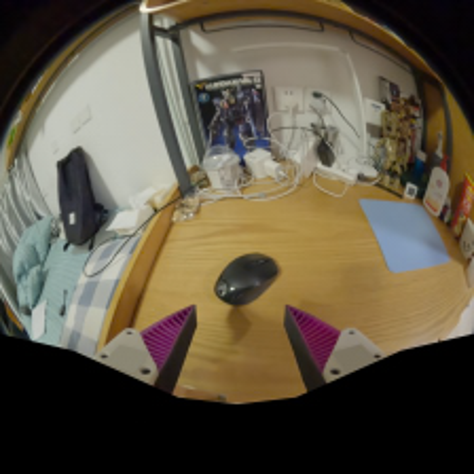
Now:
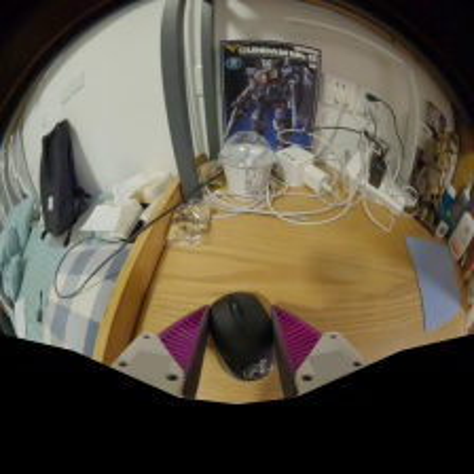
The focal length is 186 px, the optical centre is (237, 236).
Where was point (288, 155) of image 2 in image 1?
[251, 156]
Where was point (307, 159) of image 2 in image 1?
[265, 156]
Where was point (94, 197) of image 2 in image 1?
[111, 211]
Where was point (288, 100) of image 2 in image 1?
[246, 117]
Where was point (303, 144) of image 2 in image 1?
[265, 146]
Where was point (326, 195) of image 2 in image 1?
[284, 180]
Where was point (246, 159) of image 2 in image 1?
[218, 163]
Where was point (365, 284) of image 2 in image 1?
[308, 231]
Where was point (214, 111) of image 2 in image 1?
[198, 133]
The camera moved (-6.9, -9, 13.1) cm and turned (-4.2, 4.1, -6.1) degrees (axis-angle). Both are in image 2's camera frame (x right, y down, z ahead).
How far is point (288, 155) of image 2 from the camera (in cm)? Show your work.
In image 1: (251, 156)
Lens distortion: too large to triangulate
Depth by eye ≈ 32.7 cm
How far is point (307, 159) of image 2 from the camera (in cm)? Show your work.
In image 1: (265, 156)
Lens distortion: too large to triangulate
Depth by eye ≈ 31.5 cm
